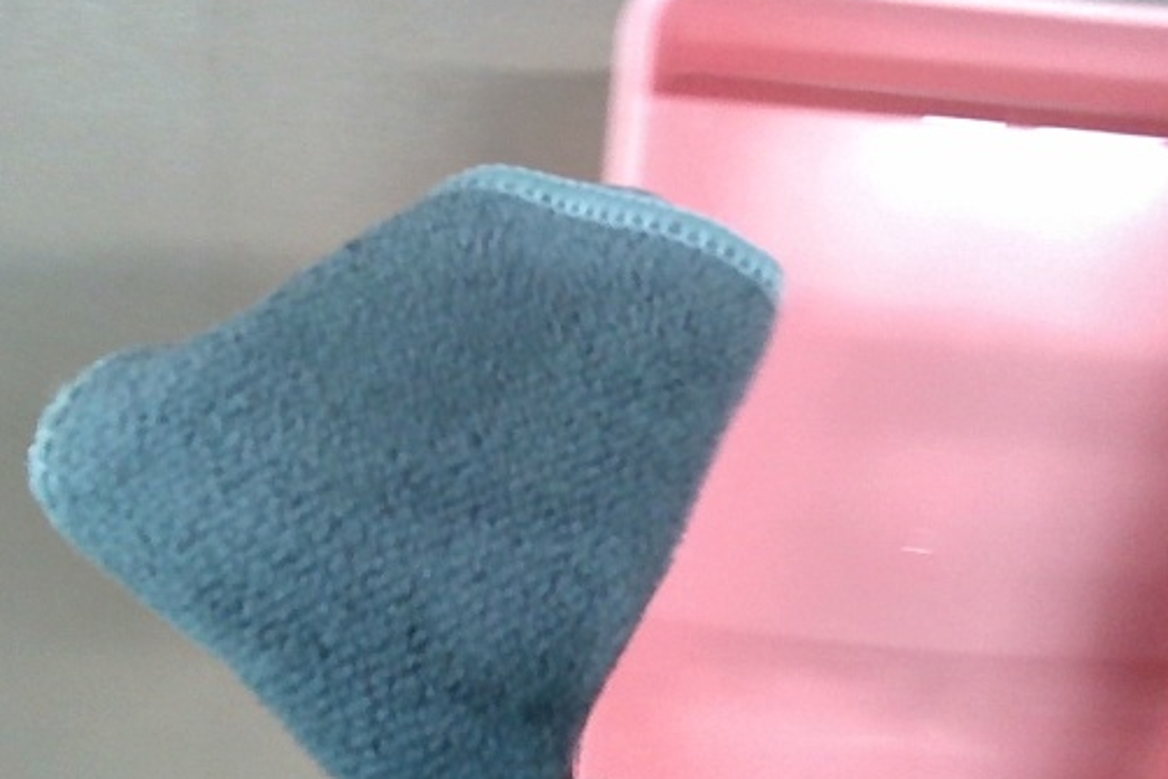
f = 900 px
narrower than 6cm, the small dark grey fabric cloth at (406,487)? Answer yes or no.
no
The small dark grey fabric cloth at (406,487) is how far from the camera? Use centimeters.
roughly 11.3cm
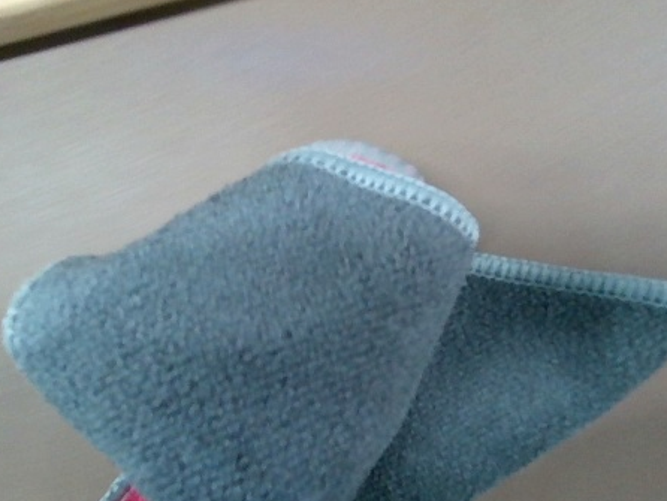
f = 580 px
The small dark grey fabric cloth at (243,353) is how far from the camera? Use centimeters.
roughly 11.7cm
